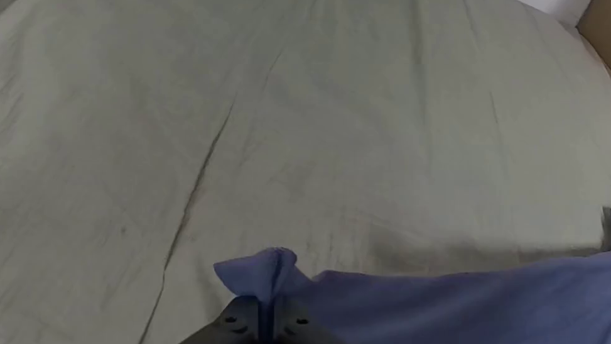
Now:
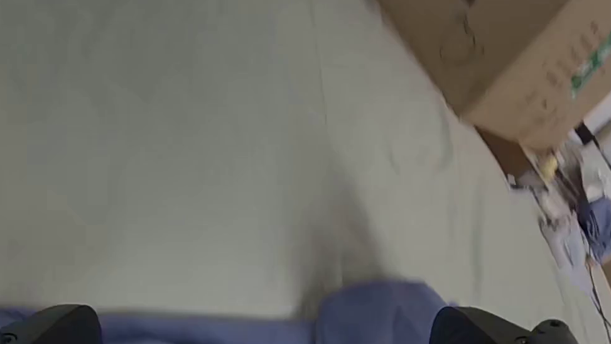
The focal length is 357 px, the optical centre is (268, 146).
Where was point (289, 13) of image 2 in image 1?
[553, 85]
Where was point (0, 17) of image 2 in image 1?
[295, 130]
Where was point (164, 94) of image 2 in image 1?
[523, 238]
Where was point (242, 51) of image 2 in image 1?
[552, 155]
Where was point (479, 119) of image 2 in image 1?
out of view
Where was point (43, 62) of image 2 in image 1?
[390, 209]
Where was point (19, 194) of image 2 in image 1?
out of view
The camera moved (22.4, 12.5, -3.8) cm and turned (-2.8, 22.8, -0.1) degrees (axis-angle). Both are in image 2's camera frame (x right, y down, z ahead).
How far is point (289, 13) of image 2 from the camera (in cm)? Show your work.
In image 1: (553, 85)
Lens distortion: too large to triangulate
Depth ≈ 65.7 cm
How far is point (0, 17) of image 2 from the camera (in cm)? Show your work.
In image 1: (295, 130)
Lens distortion: too large to triangulate
Depth ≈ 33.2 cm
